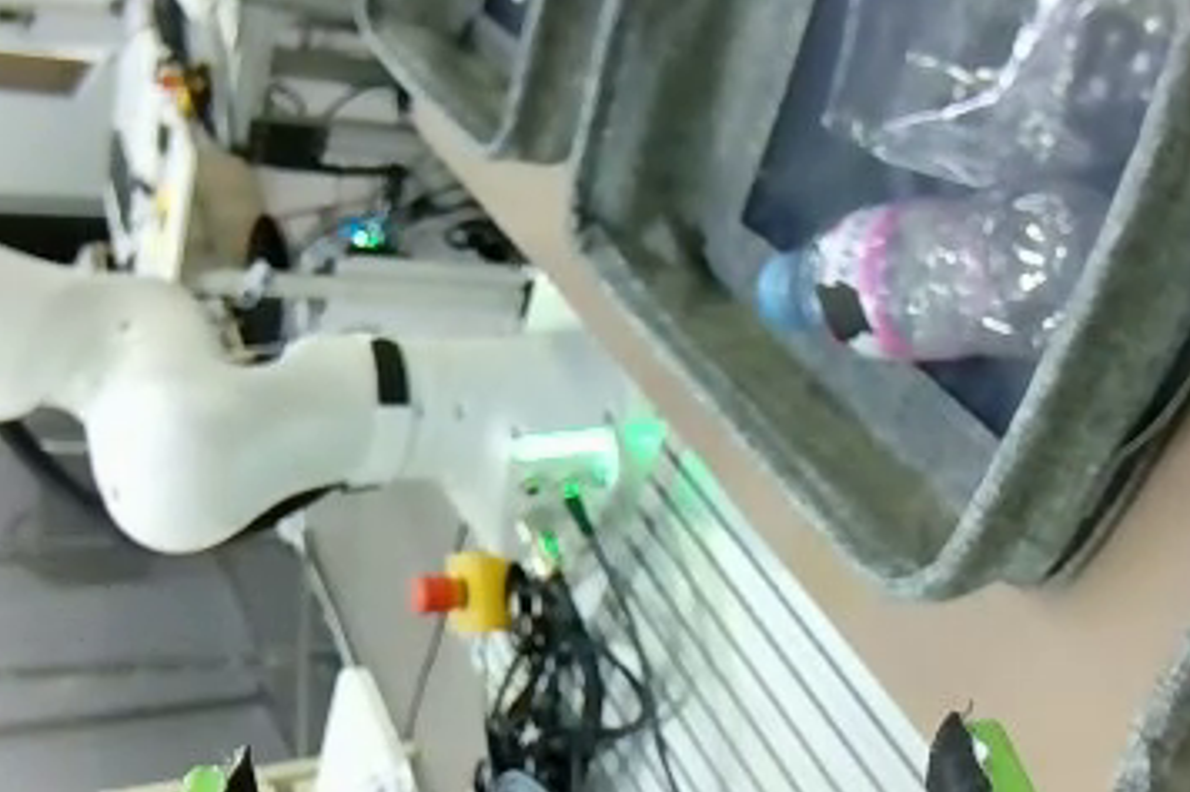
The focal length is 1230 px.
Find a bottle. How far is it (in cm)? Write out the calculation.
Location: (924, 275)
Endpoints: (926, 197), (941, 360)
Apparent size = √((941 - 926)² + (360 - 197)²) = 164 px
Real size ≈ 5.6 cm
Depth = focal length × real size / apparent size = 1230 × 5.6 / 164 = 42.0 cm
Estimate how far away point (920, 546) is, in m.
0.40
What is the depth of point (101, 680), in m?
3.69
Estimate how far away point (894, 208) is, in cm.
41.8
